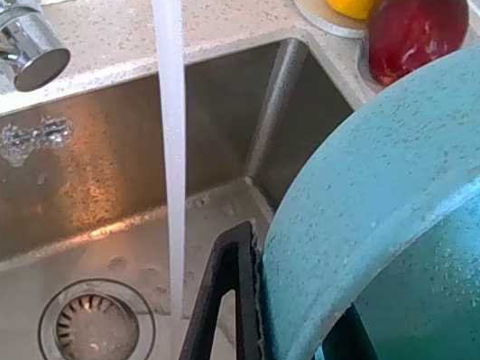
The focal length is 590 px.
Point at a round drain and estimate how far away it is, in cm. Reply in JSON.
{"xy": [96, 324], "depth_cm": 59.9}
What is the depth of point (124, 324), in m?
0.60
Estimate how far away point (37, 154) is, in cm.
50.4
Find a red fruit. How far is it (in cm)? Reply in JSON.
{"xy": [417, 20], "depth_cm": 46.1}
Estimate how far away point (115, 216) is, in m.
0.64
